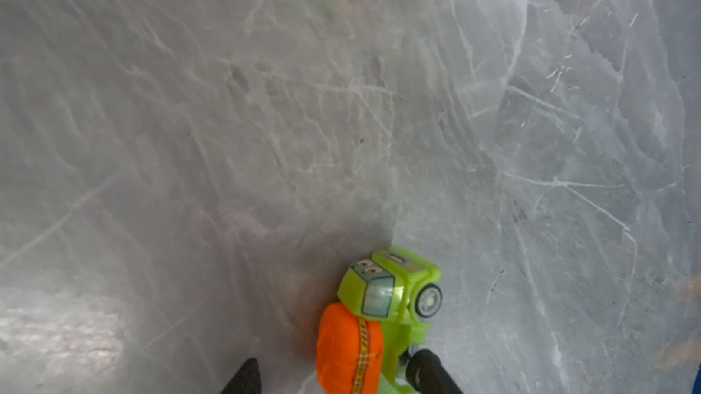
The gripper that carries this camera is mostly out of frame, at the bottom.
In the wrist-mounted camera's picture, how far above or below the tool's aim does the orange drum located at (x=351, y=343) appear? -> 10 mm up
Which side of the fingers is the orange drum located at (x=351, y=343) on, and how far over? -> 5 mm to the right
